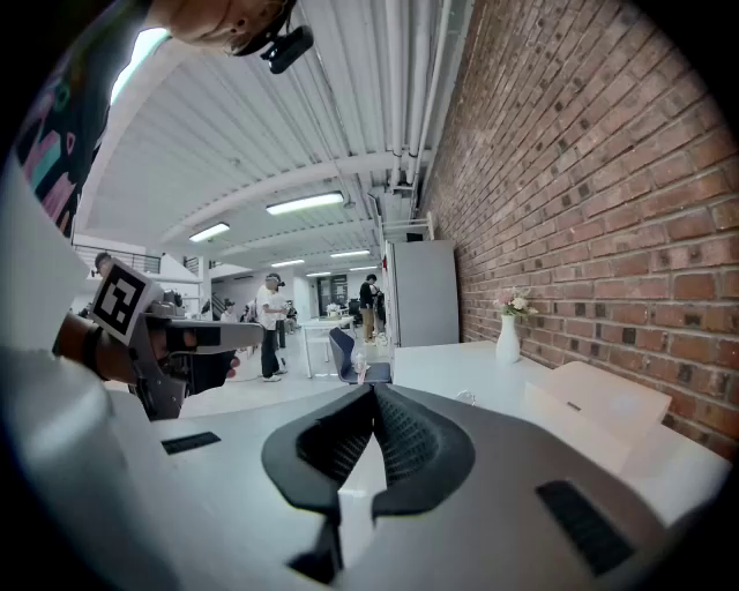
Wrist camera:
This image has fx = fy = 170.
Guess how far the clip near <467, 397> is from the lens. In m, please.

The clip near <467, 397> appears at a camera distance of 0.38 metres.

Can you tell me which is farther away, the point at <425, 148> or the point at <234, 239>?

Between the point at <425, 148> and the point at <234, 239>, the greater distance from the camera belongs to the point at <234, 239>.

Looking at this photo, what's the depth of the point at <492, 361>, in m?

The scene depth at the point at <492, 361> is 0.67 metres.

